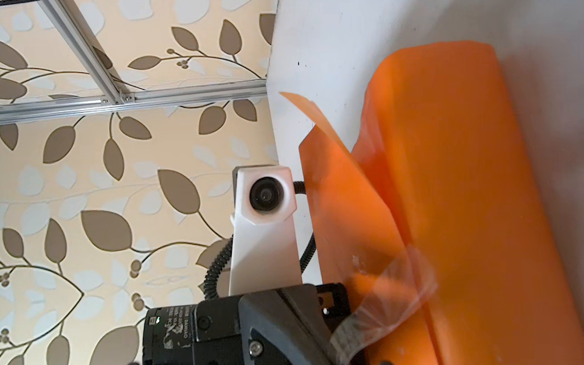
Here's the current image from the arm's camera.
How far does the point at [211, 223] lie from the point of view of this shot, in cm? 78.9
Check which of the point at [508, 323] and the point at [241, 129] is farther from the camera. point at [241, 129]
From where this photo was taken, how far away is the point at [362, 39], in cm? 29.8
